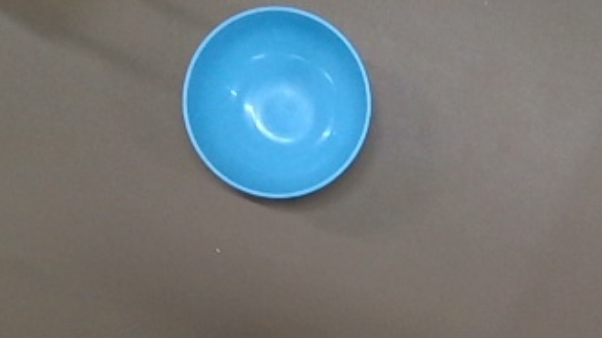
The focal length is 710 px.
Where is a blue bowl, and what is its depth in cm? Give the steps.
Pixel: (277, 97)
Edge pixels: (277, 8), (277, 197)
Size in pixels = 197 - 8 = 189 px
Real size ≈ 13.5 cm
Distance from the camera = focal length · real size / size in pixels = 710 · 13.5 / 189 = 50.7 cm
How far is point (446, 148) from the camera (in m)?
0.558
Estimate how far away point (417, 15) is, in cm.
54.5
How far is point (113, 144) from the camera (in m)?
0.554
